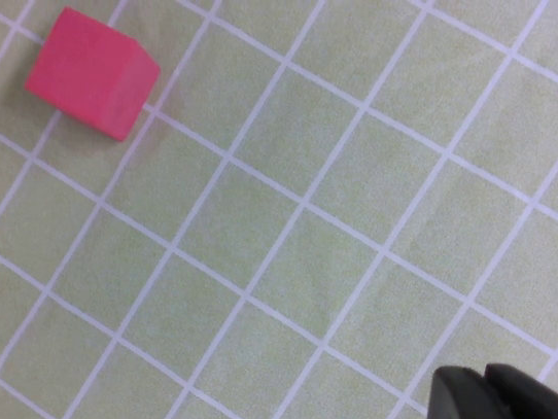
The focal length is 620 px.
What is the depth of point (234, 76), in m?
0.272
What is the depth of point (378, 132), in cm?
26.1
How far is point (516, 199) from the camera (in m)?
0.251
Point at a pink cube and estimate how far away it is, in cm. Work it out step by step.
Position in the image: (94, 72)
Opposite edges: (43, 46), (145, 100)
Apparent size = sqrt((145 - 43)^2 + (100 - 46)^2) = 115 px
True size: about 4.6 cm
Distance from the camera = focal length * true size / apparent size = 620 * 4.6 / 115 = 24.8 cm
